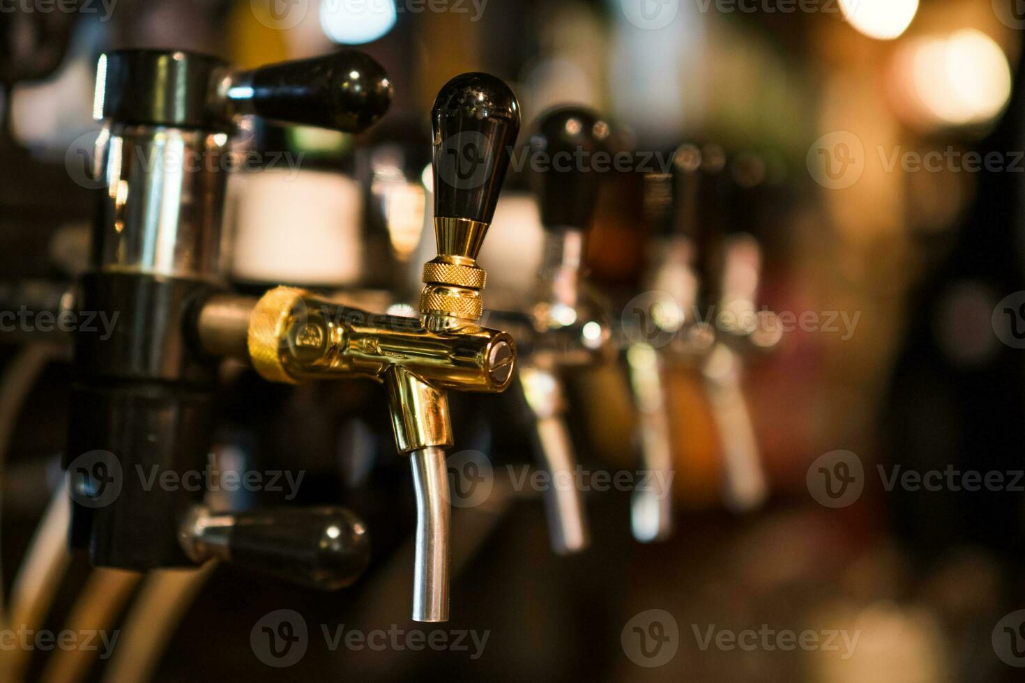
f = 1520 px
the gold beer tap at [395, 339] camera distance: 51.6 cm.
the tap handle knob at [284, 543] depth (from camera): 54.2 cm.
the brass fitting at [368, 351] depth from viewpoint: 52.4 cm.
